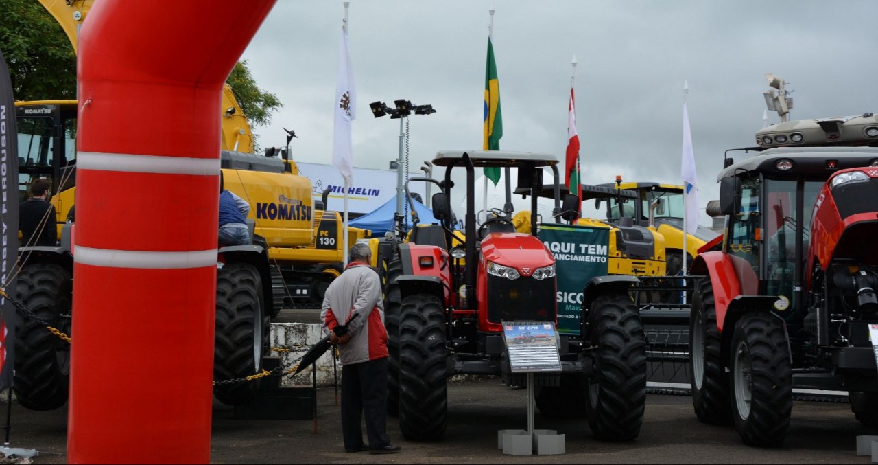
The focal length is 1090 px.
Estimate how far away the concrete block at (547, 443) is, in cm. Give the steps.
Opposite edges: (533, 442), (565, 442)
Real size ≈ 24.3 cm
Apparent size = 565 - 533 = 32 px
Distance from the camera = focal length × real size / apparent size = 1090 × 24.3 / 32 = 827.7 cm
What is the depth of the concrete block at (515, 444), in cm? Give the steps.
Opposite edges: (502, 442), (533, 442)
Real size ≈ 23.8 cm
Apparent size = 533 - 502 = 31 px
Distance from the camera = focal length × real size / apparent size = 1090 × 23.8 / 31 = 836.8 cm
